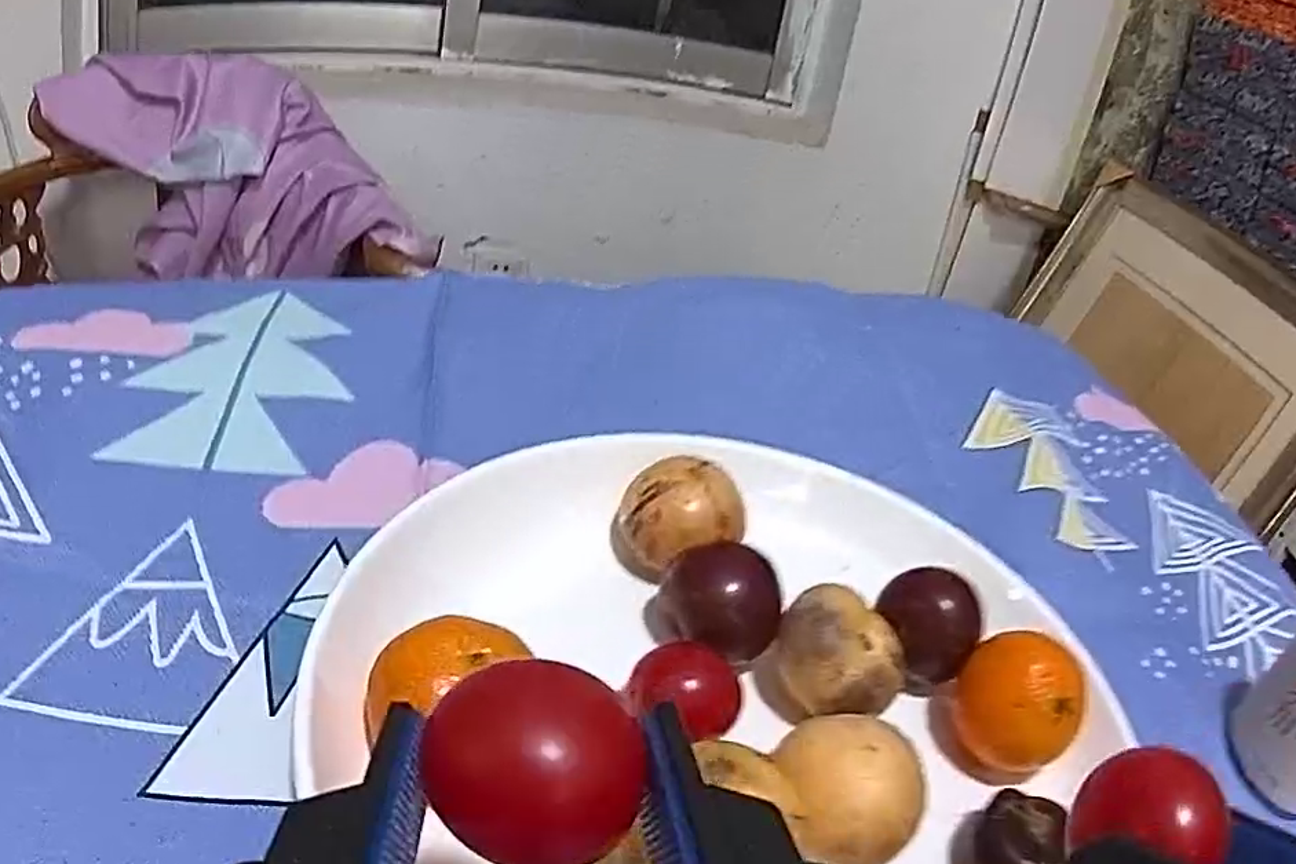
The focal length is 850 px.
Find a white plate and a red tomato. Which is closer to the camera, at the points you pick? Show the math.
White plate: pixel (514, 542), depth ≈ 28.0 cm
Red tomato: pixel (529, 754), depth ≈ 10.4 cm
Comparison: 10.4 < 28.0
Answer: red tomato
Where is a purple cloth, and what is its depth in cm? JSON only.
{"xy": [262, 188], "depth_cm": 83.0}
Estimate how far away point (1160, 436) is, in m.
0.44
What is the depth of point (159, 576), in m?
0.27
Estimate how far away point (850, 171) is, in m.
1.24
